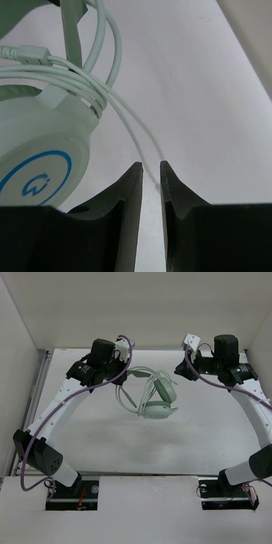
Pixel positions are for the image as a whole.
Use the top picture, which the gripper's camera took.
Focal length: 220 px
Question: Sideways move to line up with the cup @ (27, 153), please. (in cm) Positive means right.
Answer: -7.1

